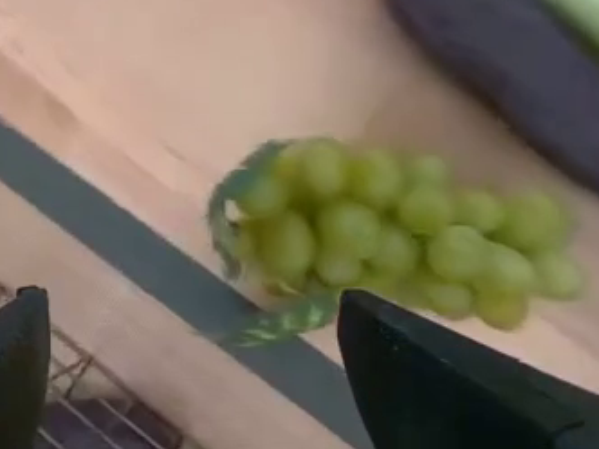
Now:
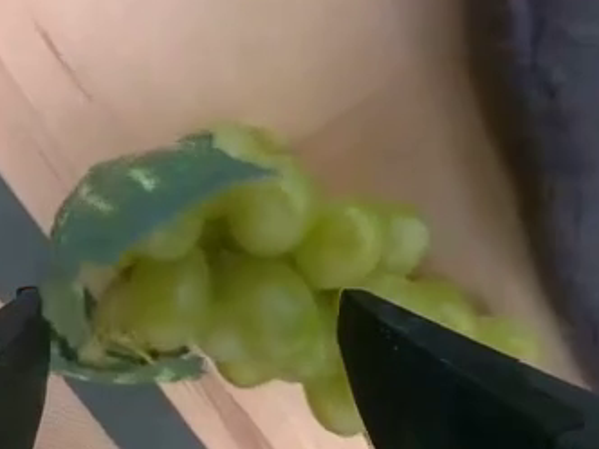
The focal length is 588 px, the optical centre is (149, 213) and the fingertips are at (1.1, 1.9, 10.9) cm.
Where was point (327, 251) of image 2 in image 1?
[368, 183]
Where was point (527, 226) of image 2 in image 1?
[527, 138]
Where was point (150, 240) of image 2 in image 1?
[245, 207]
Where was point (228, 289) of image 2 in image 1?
[319, 226]
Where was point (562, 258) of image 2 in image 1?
[554, 146]
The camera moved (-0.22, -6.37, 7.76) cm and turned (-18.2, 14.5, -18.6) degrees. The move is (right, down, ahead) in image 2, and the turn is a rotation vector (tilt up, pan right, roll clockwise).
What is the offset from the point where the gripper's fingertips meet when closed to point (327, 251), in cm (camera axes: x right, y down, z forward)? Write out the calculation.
Same point in image 1: (368, 183)
Lens distortion: small
With the camera's turn undone = (368, 183) rotated by (18.2, -14.5, 18.6) degrees = (246, 46)
Disparity in y = 46 - 251 = -205 px
Pixels from centre = 46 - 213 = -167 px
Depth = (focal length * move down - pixels from centre * move ahead) / disparity = (588 * (-6.37) - (-167) * 7.76) / (-205) = (-3745.56 - (-1295.92)) / (-205) = -2449.64 / (-205) = 11.9 cm
Right of the camera = (x - centre x) * depth / focal length = (327 - 149) * 11.9 / 588 = 3.6 cm
Down from the camera = (y - centre y) * depth / focal length = (251 - 213) * 11.9 / 588 = 0.8 cm
Offset = (right, down, depth) - fingertips = (3.6, 0.8, 11.9) - (1.1, 1.9, 10.9) = (2.5, -1.1, 1.0) cm
Between the fingers? maybe
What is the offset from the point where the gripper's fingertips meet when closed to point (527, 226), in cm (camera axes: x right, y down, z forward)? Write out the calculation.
Same point in image 1: (527, 138)
Lens distortion: small
With the camera's turn undone = (527, 138) rotated by (18.2, -14.5, 18.6) degrees = (391, 57)
Disparity in y = 57 - 226 = -169 px
Pixels from centre = 57 - 213 = -156 px
Depth = (focal length * move down - pixels from centre * move ahead) / disparity = (588 * (-6.37) - (-156) * 7.76) / (-169) = (-3745.56 - (-1210.56)) / (-169) = -2535 / (-169) = 15.0 cm
Right of the camera: about 9.8 cm
Down from the camera: about 0.3 cm
Offset = (right, down, depth) - fingertips = (9.8, 0.3, 15.0) - (1.1, 1.9, 10.9) = (8.7, -1.6, 4.1) cm
Between the fingers? no
